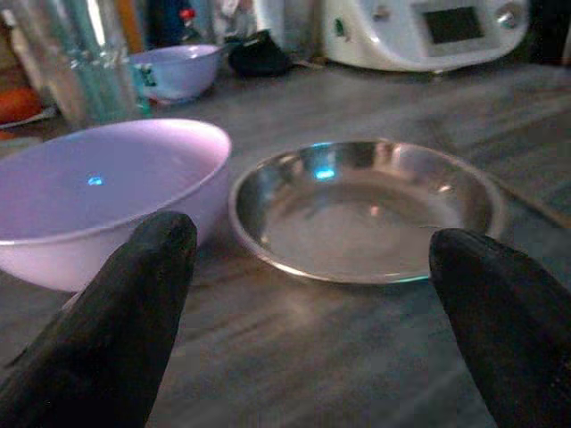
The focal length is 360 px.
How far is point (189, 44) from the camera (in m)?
0.57
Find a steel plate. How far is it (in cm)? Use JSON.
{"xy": [366, 208], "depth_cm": 24.7}
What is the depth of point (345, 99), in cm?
46.5
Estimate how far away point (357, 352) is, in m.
0.16
